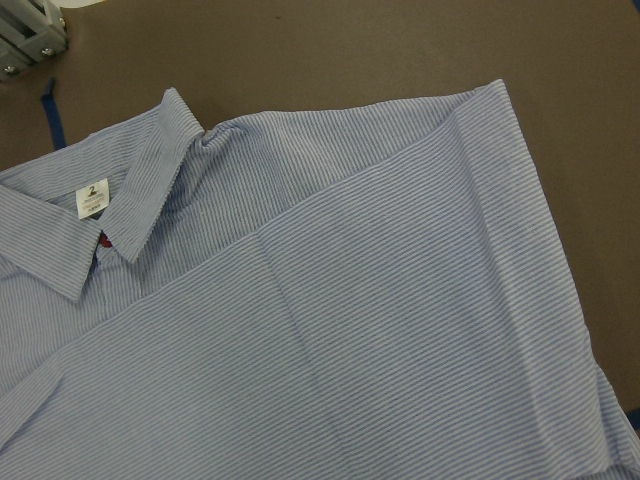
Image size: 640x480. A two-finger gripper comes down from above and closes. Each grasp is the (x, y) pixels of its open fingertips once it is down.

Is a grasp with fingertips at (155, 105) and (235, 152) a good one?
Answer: Yes

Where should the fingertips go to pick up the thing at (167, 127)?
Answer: [[143, 106], [229, 176]]

